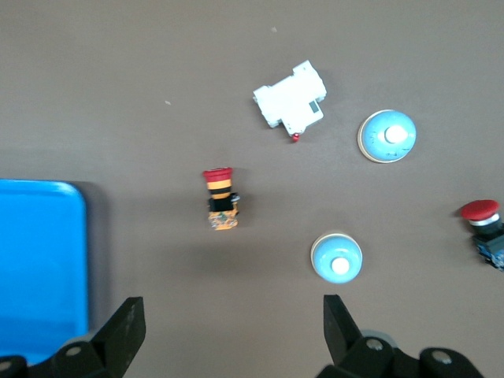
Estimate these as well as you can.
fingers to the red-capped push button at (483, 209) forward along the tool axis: 18.1 cm
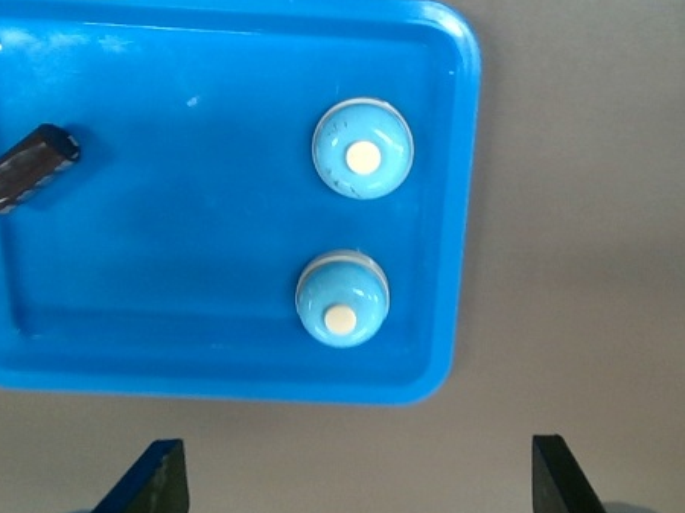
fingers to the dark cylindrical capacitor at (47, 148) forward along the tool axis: 19.5 cm
